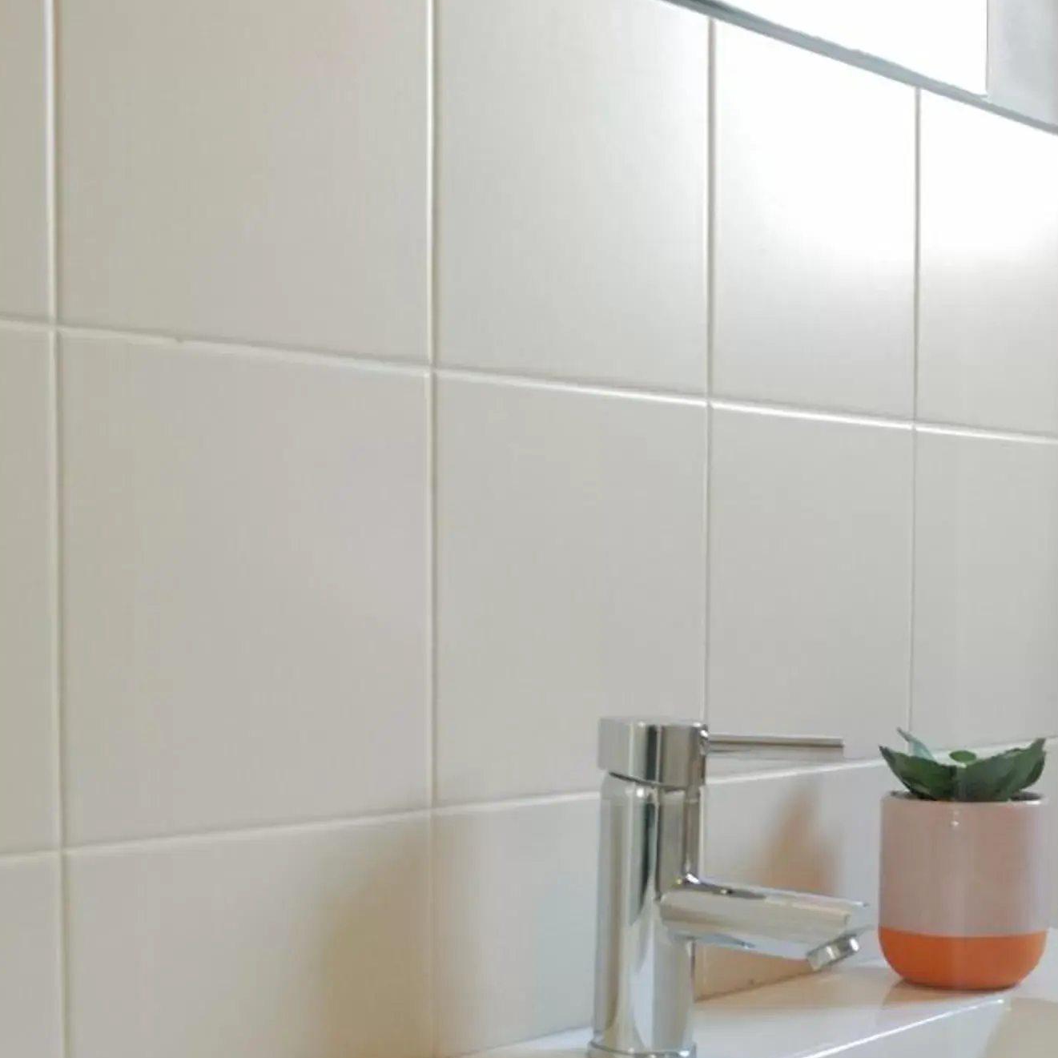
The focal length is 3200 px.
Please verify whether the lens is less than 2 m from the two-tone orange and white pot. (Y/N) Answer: Y
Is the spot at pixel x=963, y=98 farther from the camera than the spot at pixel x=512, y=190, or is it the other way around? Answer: Farther: the spot at pixel x=963, y=98
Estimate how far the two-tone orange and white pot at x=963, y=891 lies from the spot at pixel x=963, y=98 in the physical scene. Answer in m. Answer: I'd say 0.44 m.
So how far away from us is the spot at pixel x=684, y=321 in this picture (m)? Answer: 1.49 m, roughly.
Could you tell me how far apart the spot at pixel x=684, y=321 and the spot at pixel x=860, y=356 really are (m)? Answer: Looks like 0.14 m.
